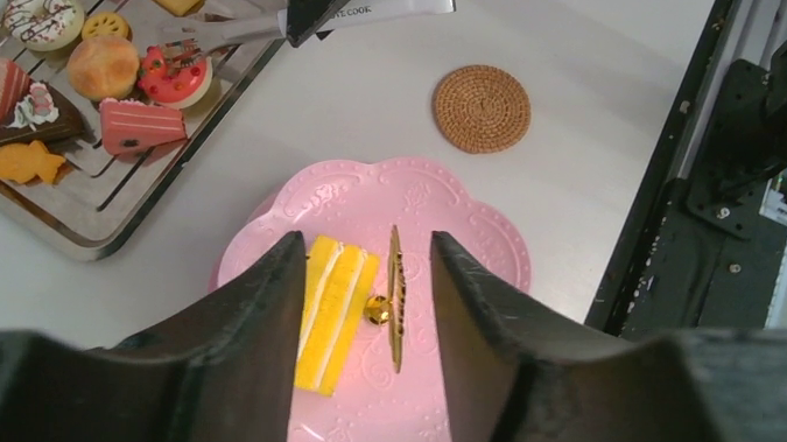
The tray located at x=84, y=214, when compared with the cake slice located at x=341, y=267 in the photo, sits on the left.
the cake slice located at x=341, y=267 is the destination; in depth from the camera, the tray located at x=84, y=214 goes closer
